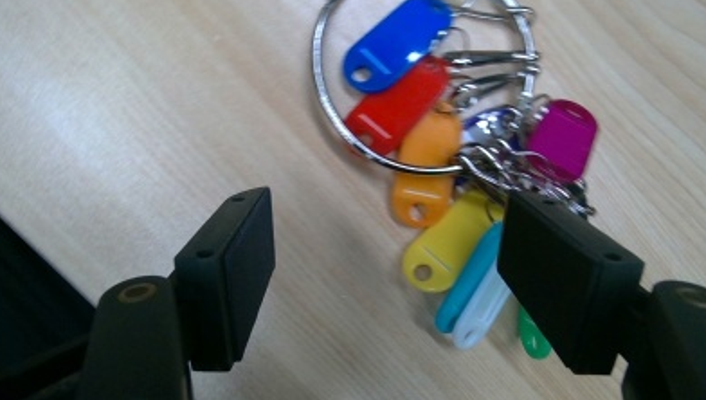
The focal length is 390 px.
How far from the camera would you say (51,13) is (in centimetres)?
13.4

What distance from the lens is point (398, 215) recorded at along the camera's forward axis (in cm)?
14.7

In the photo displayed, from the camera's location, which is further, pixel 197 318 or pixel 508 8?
pixel 508 8

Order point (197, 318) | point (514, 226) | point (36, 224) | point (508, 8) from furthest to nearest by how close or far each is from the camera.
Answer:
1. point (508, 8)
2. point (36, 224)
3. point (514, 226)
4. point (197, 318)

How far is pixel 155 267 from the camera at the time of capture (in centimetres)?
13.8

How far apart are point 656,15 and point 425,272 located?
5.92 inches

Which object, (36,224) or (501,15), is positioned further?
(501,15)

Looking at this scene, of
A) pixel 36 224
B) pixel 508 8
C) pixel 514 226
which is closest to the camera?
pixel 514 226

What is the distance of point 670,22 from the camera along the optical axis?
0.552ft

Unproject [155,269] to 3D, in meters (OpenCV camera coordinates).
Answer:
(-0.070, 0.024, 0.138)

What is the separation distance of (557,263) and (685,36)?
161mm

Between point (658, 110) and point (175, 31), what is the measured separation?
19.8 cm

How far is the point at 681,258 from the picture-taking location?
0.551ft

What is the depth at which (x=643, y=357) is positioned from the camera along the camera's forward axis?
64 millimetres

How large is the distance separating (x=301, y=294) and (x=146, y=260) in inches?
2.20

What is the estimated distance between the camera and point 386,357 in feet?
0.49

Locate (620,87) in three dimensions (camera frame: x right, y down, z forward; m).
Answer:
(0.113, -0.048, 0.164)

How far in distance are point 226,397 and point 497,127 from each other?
0.14m

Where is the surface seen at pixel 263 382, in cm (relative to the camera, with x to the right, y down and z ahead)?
(-3.3, 6.7, 14.2)

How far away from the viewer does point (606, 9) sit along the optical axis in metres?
0.16

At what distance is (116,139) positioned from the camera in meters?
0.14

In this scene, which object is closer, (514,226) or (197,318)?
(197,318)

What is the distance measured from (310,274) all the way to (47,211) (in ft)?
0.30
